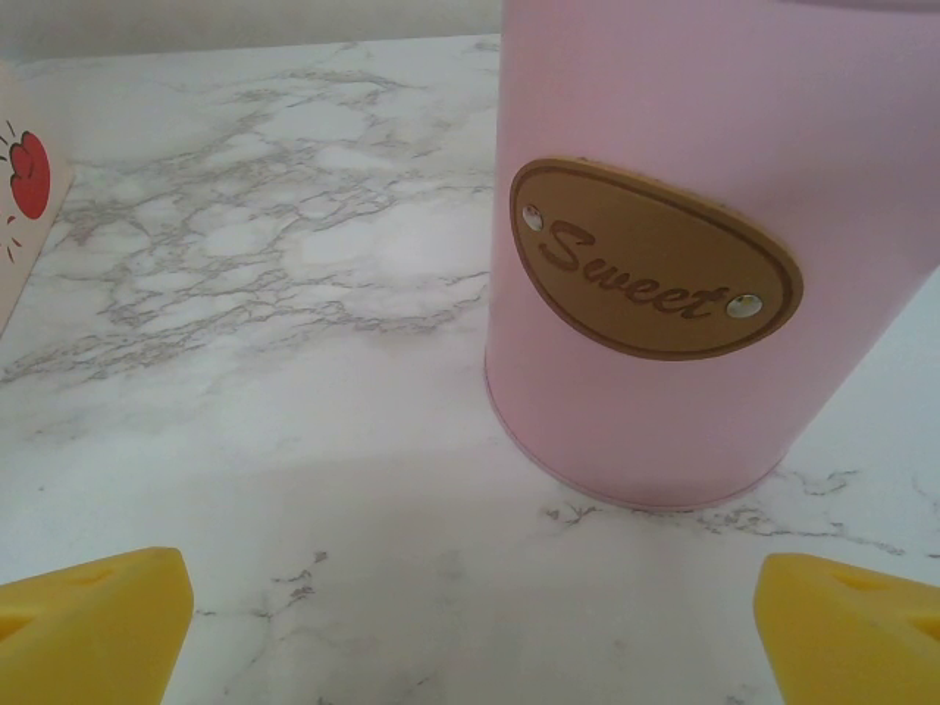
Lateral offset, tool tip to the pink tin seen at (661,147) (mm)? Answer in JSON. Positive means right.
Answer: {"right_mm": 29}
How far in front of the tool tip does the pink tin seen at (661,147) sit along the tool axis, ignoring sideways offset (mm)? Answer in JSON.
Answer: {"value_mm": 25}
